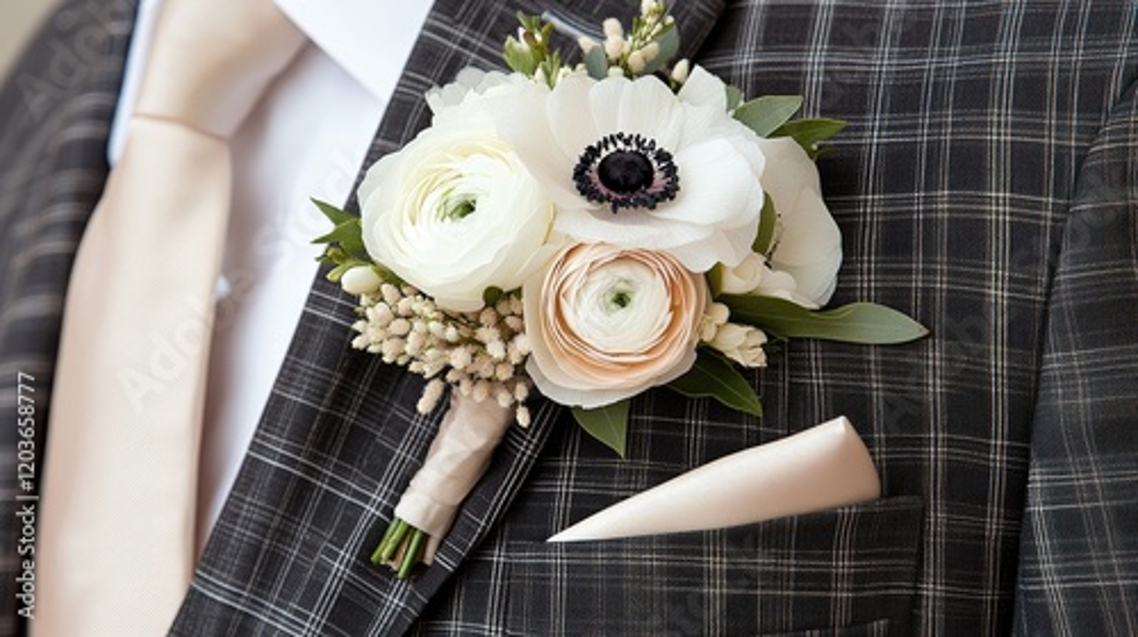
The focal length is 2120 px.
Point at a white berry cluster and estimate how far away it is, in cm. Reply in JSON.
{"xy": [449, 344], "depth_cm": 51.6}
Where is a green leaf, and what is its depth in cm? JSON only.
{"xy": [825, 321], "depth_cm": 53.0}
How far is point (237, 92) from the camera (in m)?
0.633
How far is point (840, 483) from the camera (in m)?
0.521
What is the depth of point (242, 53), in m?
0.627
